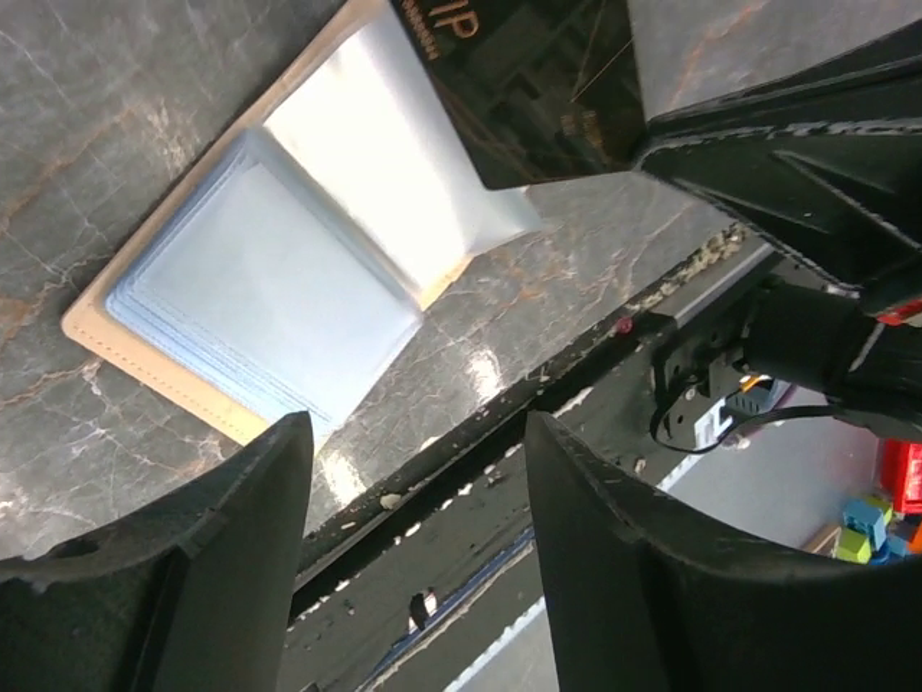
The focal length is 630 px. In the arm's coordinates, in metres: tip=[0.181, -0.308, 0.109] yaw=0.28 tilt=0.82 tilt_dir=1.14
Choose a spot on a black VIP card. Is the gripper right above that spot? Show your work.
Black VIP card: pixel (529, 58)
Where the gripper would land: (279, 344)
Gap right in the image: about 0.049 m
Gap up in the image: about 0.087 m
Image right, in the arm's axes = (cos(yaw), sin(yaw)) = (cos(0.28), sin(0.28)) = (0.961, 0.276)
Image up, in the arm's axes = (-sin(yaw), cos(yaw)) = (-0.276, 0.961)
Move = gap right * image right + gap up * image up = 0.049 * (0.961, 0.276) + 0.087 * (-0.276, 0.961) = (0.023, 0.097) m
New position = tip + move = (0.181, -0.308) + (0.023, 0.097) = (0.204, -0.211) m
Length of the move = sqrt(0.023^2 + 0.097^2) = 0.100 m
Lined up (within 0.02 m)? 0.100 >= 0.02, so no
